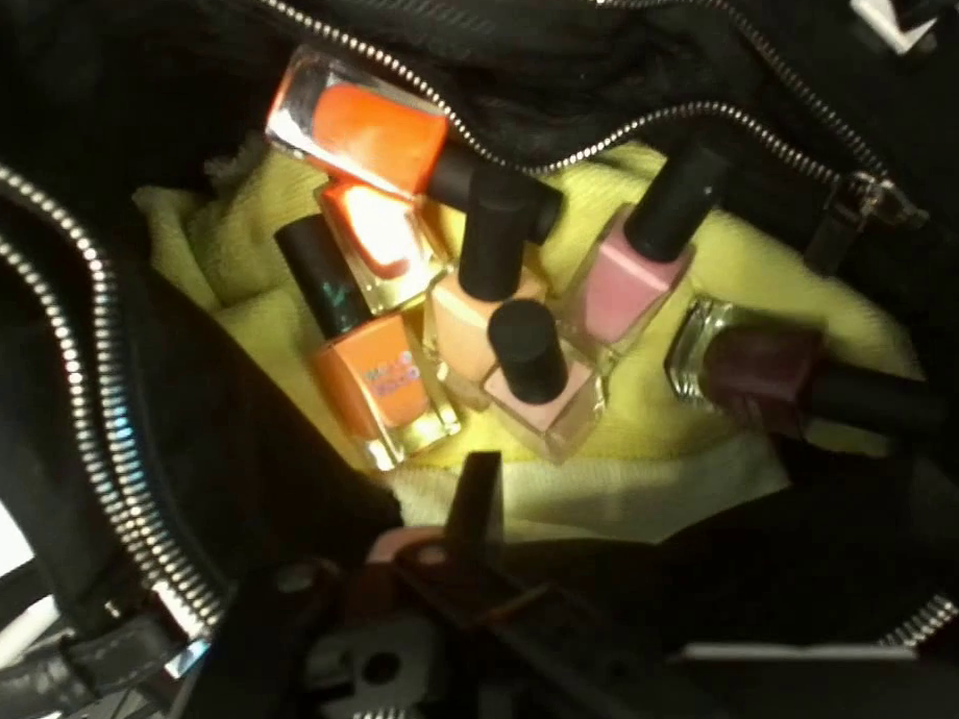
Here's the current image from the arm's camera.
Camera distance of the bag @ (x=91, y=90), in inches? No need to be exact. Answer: Roughly 7 inches.
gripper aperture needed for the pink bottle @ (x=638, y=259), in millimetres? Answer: 25 millimetres or so.
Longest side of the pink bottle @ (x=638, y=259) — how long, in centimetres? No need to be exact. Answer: It measures roughly 7 centimetres.
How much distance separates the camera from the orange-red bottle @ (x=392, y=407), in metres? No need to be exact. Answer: 0.24 metres from the camera.
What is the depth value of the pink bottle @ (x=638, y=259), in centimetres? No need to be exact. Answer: Roughly 21 centimetres from the viewpoint.
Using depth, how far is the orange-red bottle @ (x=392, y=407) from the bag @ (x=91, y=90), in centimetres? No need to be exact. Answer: Close to 11 centimetres.
